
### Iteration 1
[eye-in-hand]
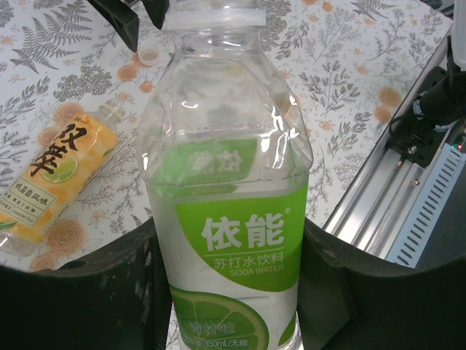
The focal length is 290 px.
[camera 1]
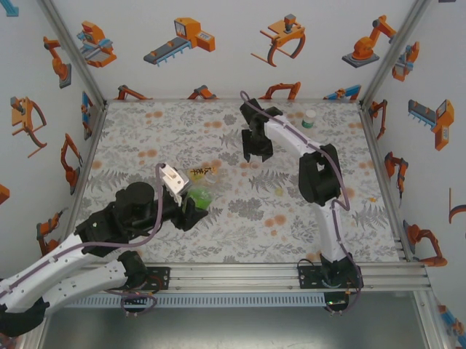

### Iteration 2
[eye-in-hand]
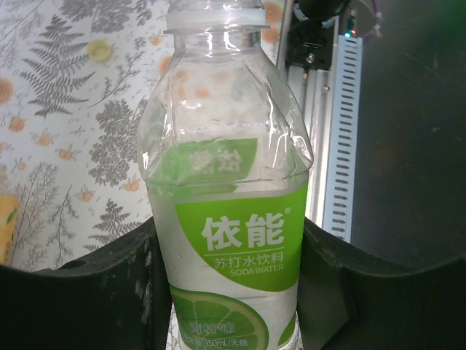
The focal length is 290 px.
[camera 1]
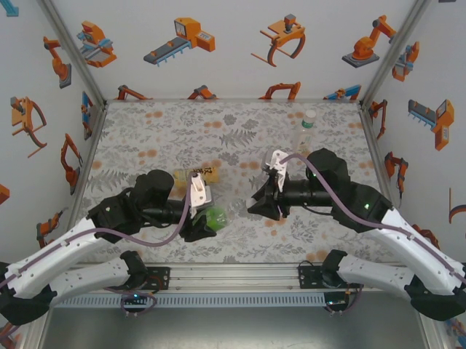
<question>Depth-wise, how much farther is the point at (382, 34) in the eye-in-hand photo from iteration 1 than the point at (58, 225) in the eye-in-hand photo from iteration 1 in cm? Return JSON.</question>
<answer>{"value_cm": 16.9}</answer>
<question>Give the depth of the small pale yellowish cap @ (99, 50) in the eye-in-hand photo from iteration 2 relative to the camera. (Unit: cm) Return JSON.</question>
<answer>{"value_cm": 40.8}</answer>
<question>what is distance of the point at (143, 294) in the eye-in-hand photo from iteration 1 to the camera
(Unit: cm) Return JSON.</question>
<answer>{"value_cm": 8.7}</answer>
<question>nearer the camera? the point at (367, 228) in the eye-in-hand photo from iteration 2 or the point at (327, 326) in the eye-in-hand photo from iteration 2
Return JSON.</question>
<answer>{"value": "point at (327, 326) in the eye-in-hand photo from iteration 2"}</answer>
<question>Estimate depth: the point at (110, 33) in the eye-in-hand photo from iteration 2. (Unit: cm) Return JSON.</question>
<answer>{"value_cm": 41.5}</answer>
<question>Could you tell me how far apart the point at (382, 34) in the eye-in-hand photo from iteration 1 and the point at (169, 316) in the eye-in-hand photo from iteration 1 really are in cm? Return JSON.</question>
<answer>{"value_cm": 60.3}</answer>
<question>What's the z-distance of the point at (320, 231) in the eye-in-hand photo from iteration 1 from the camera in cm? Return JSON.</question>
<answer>{"value_cm": 10.3}</answer>
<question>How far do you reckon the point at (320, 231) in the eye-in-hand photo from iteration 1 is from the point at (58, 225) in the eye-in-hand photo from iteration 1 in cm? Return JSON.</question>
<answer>{"value_cm": 35.7}</answer>
